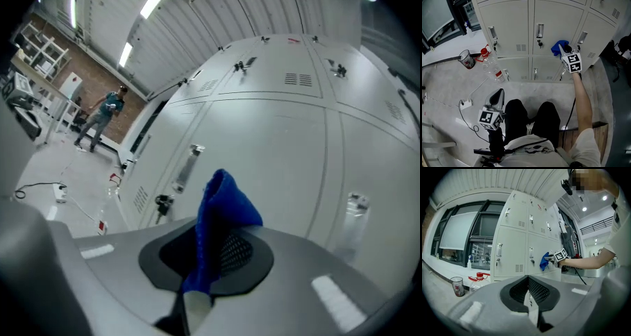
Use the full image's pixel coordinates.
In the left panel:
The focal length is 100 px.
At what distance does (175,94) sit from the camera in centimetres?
43.8

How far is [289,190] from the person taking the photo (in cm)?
11.6

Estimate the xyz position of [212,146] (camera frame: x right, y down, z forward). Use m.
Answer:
(0.006, -0.042, 0.204)

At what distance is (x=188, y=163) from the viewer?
8.71 inches

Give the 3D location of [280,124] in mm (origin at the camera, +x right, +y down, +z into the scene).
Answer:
(119, -72, 152)

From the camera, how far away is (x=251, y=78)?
231 mm

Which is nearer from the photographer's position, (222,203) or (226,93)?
(222,203)

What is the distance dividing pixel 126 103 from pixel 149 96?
88.9 cm

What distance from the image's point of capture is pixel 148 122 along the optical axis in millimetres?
2856

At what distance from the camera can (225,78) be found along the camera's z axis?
28.9 cm

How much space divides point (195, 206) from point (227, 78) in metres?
0.390

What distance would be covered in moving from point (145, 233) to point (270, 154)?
17.5 cm

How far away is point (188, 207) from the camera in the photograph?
7.11 inches

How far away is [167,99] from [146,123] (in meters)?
1.017

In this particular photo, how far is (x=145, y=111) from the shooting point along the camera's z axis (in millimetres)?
2774

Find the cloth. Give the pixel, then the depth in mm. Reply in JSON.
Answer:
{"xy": [221, 204], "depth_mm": 81}

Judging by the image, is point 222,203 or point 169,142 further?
point 169,142

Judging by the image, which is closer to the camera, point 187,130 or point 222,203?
point 222,203
